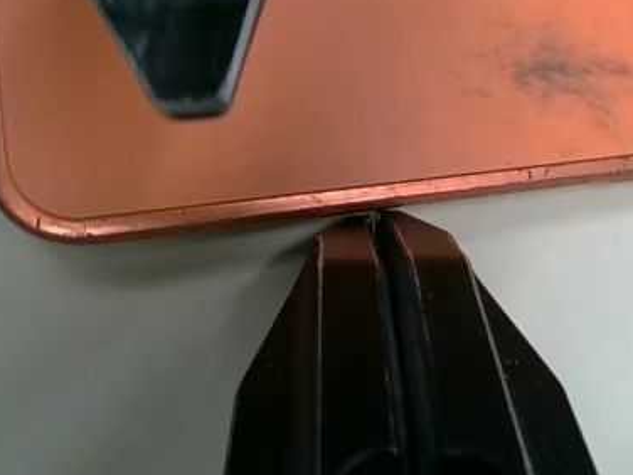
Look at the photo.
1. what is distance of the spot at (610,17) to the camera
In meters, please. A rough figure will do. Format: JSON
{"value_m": 0.10}
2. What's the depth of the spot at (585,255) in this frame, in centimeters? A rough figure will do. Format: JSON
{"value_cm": 11}
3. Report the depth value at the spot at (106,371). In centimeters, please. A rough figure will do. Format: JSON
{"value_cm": 9}
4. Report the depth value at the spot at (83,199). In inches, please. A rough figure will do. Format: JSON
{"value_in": 3}
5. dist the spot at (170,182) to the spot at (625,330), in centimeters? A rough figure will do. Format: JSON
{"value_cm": 8}
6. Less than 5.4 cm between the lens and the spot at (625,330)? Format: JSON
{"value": false}
